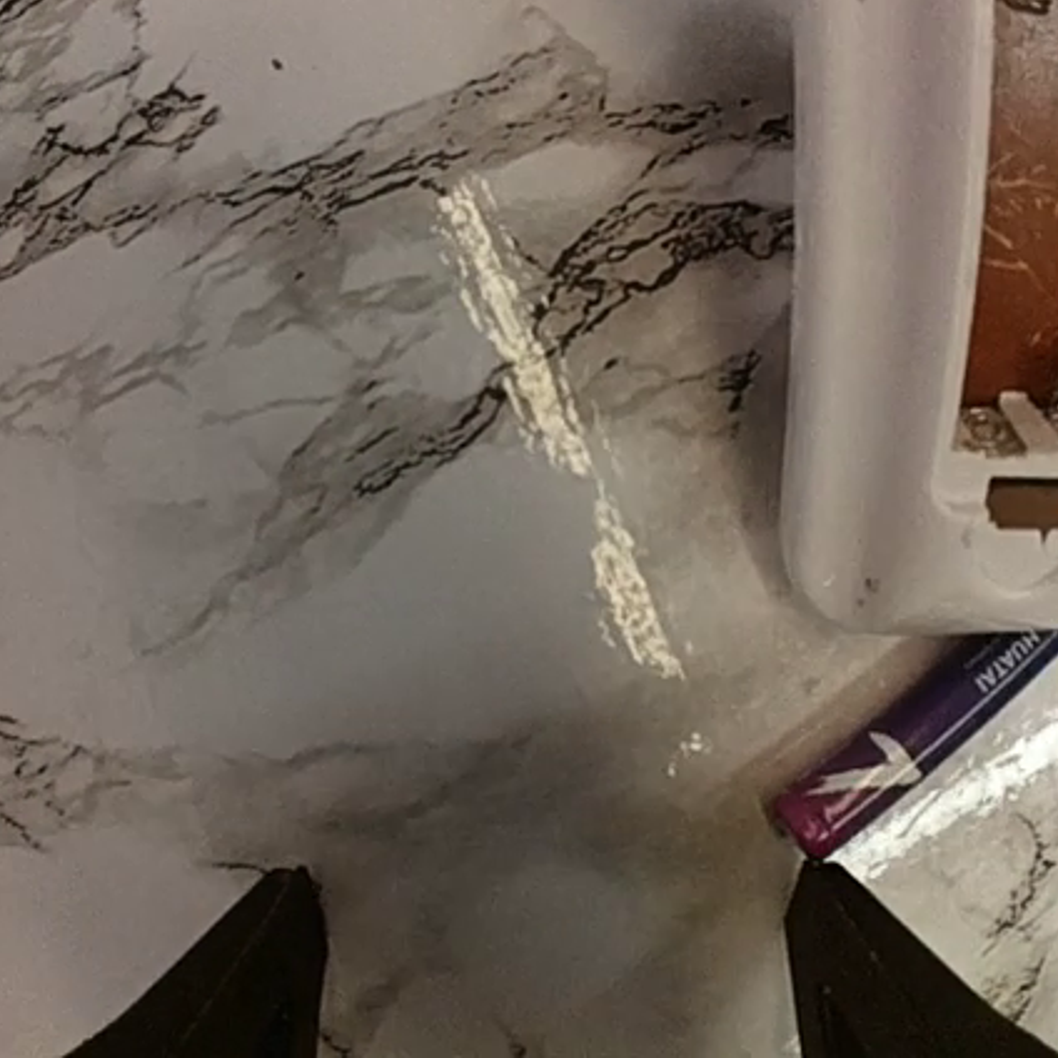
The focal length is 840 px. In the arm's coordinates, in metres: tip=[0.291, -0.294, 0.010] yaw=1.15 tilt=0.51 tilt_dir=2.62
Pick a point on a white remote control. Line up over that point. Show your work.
White remote control: pixel (1031, 235)
Where the gripper would land: (554, 901)
Error right in the image ≈ 0.045 m
Error up in the image ≈ 0.073 m
Image right, in the arm's axes = (cos(yaw), sin(yaw)) = (cos(1.15), sin(1.15)) = (0.408, 0.913)
Image up, in the arm's axes = (-sin(yaw), cos(yaw)) = (-0.913, 0.408)
Move = error right * image right + error up * image up = 0.045 * (0.408, 0.913) + 0.073 * (-0.913, 0.408) = (-0.048, 0.071) m
Target = tip + move = (0.291, -0.294) + (-0.048, 0.071) = (0.243, -0.223) m
Length of the move = sqrt((-0.048)^2 + 0.071^2) = 0.086 m
Lined up to begin with (within 0.02 m)? 0.086 >= 0.02, so no
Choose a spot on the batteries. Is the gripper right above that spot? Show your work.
Batteries: pixel (919, 739)
Where the gripper would land: (554, 901)
Error right in the image ≈ 0.046 m
Error up in the image ≈ 0.020 m
Image right, in the arm's axes = (cos(yaw), sin(yaw)) = (cos(1.15), sin(1.15)) = (0.408, 0.913)
Image up, in the arm's axes = (-sin(yaw), cos(yaw)) = (-0.913, 0.408)
Move = error right * image right + error up * image up = 0.046 * (0.408, 0.913) + 0.020 * (-0.913, 0.408) = (0.001, 0.050) m
Target = tip + move = (0.291, -0.294) + (0.001, 0.050) = (0.292, -0.244) m
Length of the move = sqrt(0.001^2 + 0.050^2) = 0.050 m
Lined up (within 0.02 m)? 0.050 >= 0.02, so no
